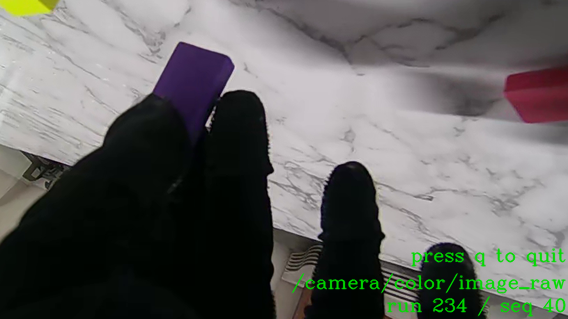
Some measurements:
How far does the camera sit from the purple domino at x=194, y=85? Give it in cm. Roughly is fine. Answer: 11 centimetres
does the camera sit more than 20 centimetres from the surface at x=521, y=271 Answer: Yes
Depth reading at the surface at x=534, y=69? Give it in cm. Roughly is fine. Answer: 12 centimetres
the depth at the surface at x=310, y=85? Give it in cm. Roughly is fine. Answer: 17 centimetres
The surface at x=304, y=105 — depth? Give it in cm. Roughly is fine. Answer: 18 centimetres
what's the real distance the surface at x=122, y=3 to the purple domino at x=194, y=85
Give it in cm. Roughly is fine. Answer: 7 centimetres
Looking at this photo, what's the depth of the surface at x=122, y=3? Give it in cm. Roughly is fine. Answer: 15 centimetres
